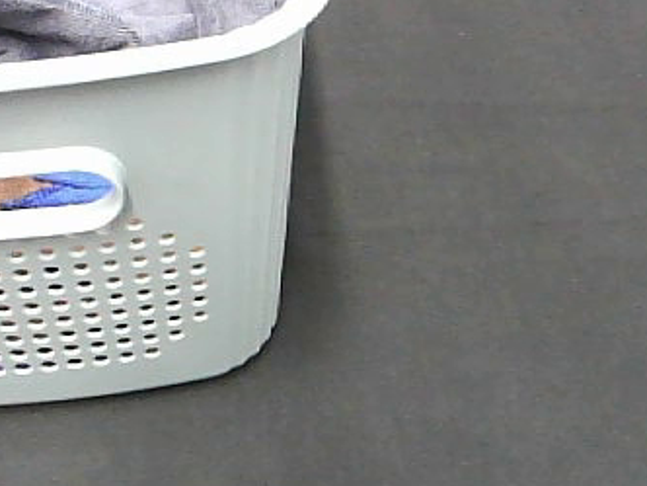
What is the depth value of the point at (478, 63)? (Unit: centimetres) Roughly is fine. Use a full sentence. Seen from the camera, the point at (478, 63) lies at a depth of 58 centimetres.
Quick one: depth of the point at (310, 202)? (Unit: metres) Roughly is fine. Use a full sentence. From where the picture was taken, the point at (310, 202) is about 0.50 metres away.
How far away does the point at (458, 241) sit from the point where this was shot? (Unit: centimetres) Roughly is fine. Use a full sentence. The estimated depth of the point at (458, 241) from the camera is 48 centimetres.
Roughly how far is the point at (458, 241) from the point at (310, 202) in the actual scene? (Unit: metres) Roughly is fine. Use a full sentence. Taking depth into account, the point at (458, 241) and the point at (310, 202) are 0.08 metres apart.
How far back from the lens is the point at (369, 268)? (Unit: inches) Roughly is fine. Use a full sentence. The camera sees the point at (369, 268) at a depth of 18 inches.
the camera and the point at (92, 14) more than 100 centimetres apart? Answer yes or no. no
